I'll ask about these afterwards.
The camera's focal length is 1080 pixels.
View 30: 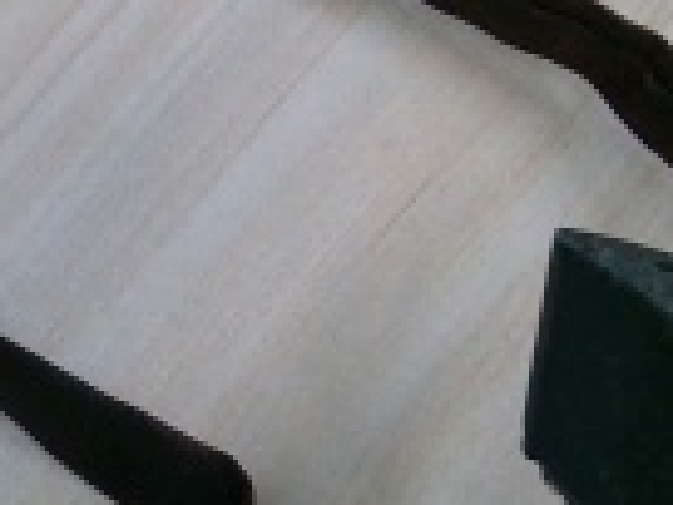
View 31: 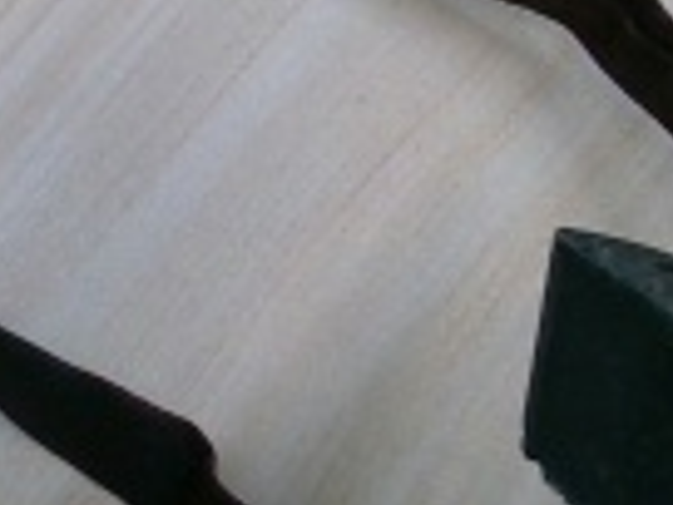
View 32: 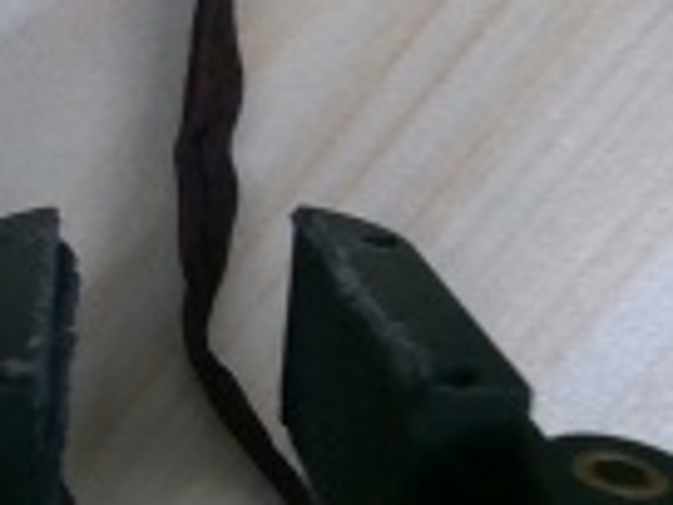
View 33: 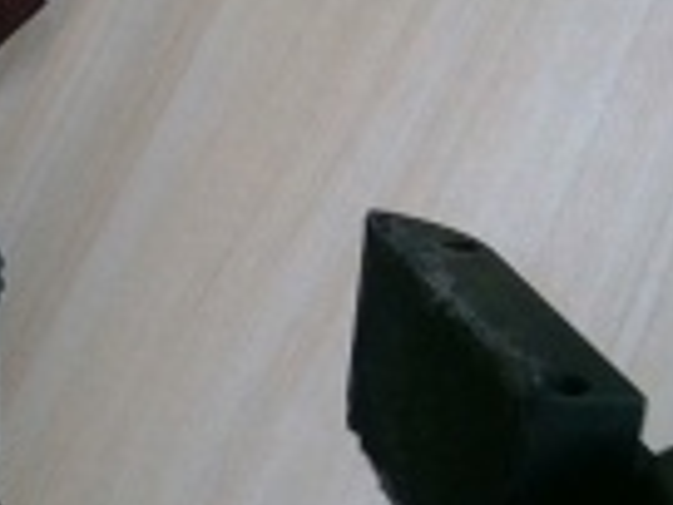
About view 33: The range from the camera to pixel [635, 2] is 0.25 metres.
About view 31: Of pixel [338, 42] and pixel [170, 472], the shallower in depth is pixel [170, 472].
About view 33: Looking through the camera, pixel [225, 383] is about 0.22 metres away.
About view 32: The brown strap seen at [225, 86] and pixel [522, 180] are 0.04 metres apart.
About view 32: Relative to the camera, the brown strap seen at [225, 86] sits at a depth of 0.12 metres.
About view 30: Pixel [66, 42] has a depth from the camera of 0.17 metres.
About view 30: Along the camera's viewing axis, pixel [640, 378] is 0.09 metres out.
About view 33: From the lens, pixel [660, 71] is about 0.25 metres away.
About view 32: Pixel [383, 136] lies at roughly 0.13 metres from the camera.
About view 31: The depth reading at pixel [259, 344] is 0.15 metres.
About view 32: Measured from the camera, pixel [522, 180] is 0.13 metres away.
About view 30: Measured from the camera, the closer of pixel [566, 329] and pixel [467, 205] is pixel [566, 329].
